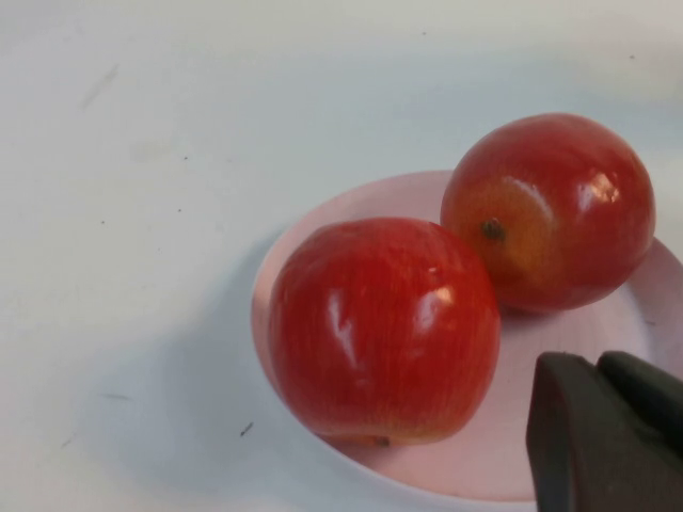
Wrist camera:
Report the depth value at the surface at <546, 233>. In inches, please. 9.1 in.
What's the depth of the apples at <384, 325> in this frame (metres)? 0.191 m.
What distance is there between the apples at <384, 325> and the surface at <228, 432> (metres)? 0.094 m.
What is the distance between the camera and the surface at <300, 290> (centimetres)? 20.3 cm.
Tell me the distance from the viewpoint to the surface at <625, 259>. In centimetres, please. 24.3 cm.
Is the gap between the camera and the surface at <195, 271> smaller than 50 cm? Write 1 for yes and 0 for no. 1
